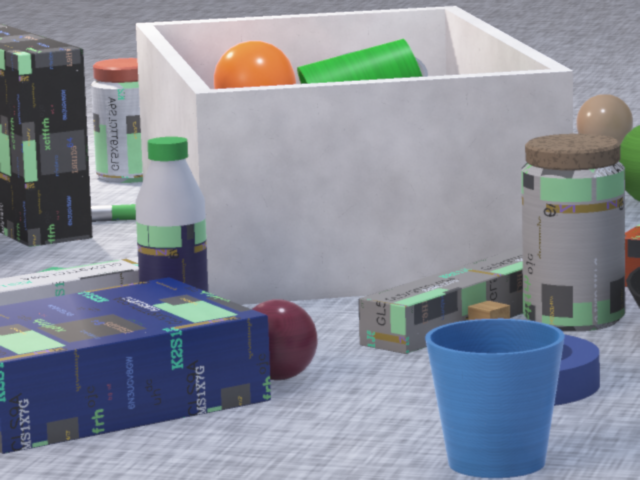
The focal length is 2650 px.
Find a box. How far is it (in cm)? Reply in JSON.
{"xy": [438, 302], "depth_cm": 194.5}
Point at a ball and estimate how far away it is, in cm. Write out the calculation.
Pixel: (605, 117)
Edge pixels: (579, 110), (632, 124)
Size in the image = √((632 - 579)² + (124 - 110)²) = 55 px
Physical size ≈ 5.3 cm
Distance = focal length · physical size / size in the image = 2650 · 5.3 / 55 = 255.4 cm
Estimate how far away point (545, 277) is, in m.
1.965
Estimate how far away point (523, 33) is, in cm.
344.5
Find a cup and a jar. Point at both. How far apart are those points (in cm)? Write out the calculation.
Cup: at (495, 393), depth ≈ 161.4 cm
Jar: at (117, 121), depth ≈ 254.8 cm
Difference across the image ≈ 36.6 cm
Depth difference = 254.8 - 161.4 = 93.4 cm
Straight-line distance = √(difference across the image² + depth difference²) = √(36.6² + 93.4²) = 100.3 cm
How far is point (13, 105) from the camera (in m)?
2.292
